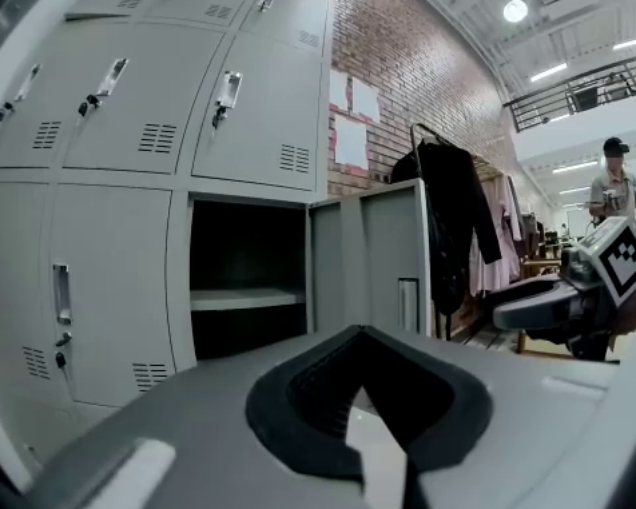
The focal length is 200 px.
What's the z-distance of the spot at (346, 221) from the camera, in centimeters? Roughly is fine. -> 38cm
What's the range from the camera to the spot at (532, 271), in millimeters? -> 1099mm
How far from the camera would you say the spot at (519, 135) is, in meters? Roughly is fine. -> 2.31m
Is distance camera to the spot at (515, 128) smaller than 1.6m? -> no
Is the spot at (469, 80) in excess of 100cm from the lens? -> yes
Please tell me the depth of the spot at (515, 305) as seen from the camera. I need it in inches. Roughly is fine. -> 6in
